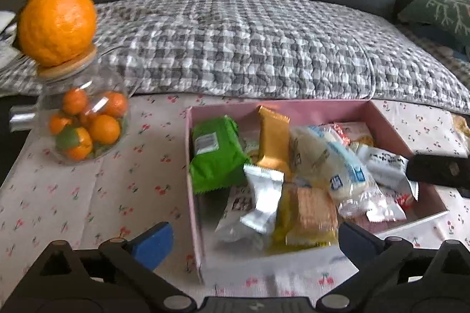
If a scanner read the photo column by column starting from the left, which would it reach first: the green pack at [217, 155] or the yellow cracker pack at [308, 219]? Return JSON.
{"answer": "the green pack"}
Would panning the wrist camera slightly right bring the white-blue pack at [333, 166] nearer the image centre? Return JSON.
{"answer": "yes"}
